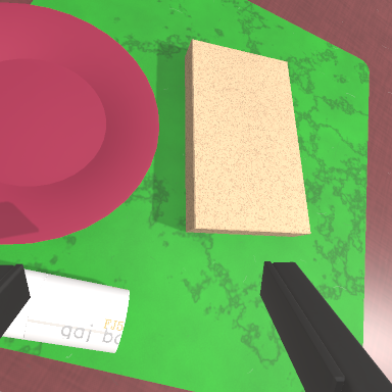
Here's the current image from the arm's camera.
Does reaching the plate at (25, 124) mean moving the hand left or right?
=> Left
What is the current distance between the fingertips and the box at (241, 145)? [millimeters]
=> Approximately 139 millimeters
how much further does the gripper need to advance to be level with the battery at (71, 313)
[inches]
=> Approximately 1.0 inches
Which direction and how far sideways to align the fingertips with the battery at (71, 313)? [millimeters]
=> Left by 40 millimeters
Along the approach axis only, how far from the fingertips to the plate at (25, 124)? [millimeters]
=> Approximately 105 millimeters
